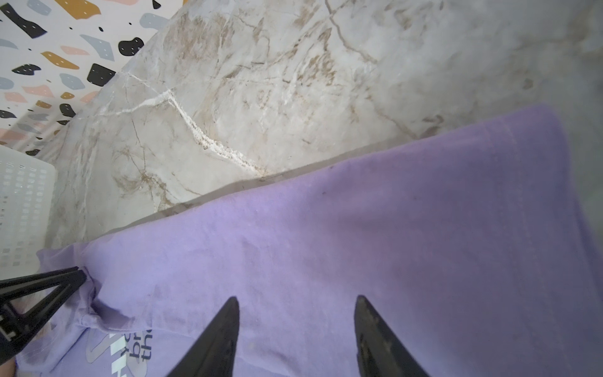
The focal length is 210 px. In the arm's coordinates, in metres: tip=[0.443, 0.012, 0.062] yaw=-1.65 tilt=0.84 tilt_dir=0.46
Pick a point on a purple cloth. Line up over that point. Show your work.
Purple cloth: at (442, 225)
Where the gripper would land: (327, 289)
Gap right in the image ≈ 0.063 m
Gap up in the image ≈ 0.034 m
Image right, in the arm's axes = (cos(yaw), sin(yaw)) = (cos(-1.65), sin(-1.65)) = (-0.079, -0.997)
Image up, in the arm's axes = (-sin(yaw), cos(yaw)) = (0.997, -0.079)
Move = gap right * image right + gap up * image up = 0.063 * (-0.079, -0.997) + 0.034 * (0.997, -0.079) = (0.029, -0.065) m
Goal = tip + move = (0.443, 0.012) + (0.029, -0.065) = (0.472, -0.053) m
Length of the move = sqrt(0.029^2 + (-0.065)^2) = 0.071 m
Lined up before the move (within 0.02 m)? 0.071 >= 0.02, so no
